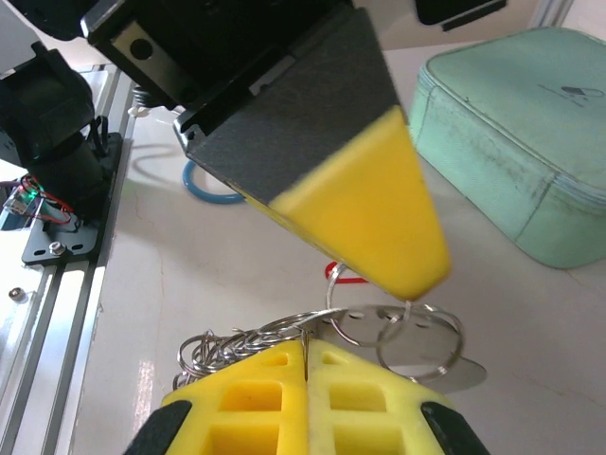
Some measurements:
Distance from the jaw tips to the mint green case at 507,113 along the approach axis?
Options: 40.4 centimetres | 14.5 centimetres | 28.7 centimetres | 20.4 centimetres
28.7 centimetres
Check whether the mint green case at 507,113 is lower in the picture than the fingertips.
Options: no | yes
no
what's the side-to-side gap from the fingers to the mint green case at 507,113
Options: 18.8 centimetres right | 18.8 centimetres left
18.8 centimetres right
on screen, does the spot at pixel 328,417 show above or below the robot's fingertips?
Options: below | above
below
